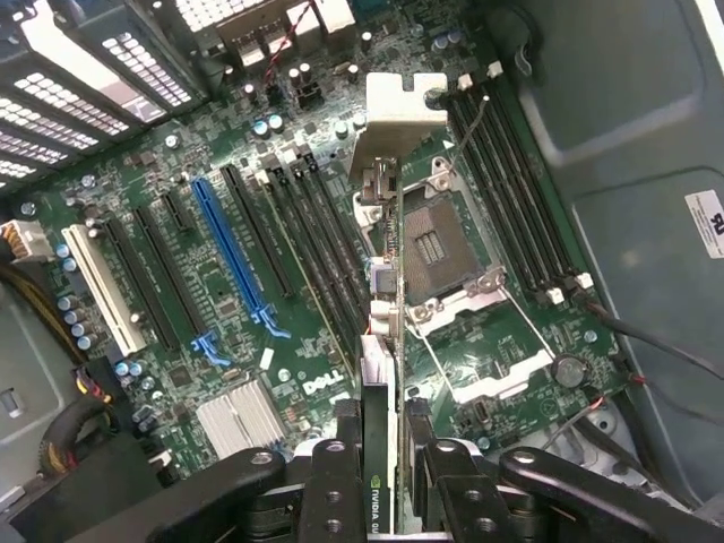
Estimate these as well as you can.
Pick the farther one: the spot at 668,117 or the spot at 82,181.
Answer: spot at 82,181
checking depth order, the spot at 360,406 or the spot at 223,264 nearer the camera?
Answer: spot at 360,406
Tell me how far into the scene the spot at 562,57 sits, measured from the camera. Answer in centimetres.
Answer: 23.2
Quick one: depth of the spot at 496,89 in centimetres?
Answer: 28.1
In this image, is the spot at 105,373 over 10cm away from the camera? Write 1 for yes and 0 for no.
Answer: 1
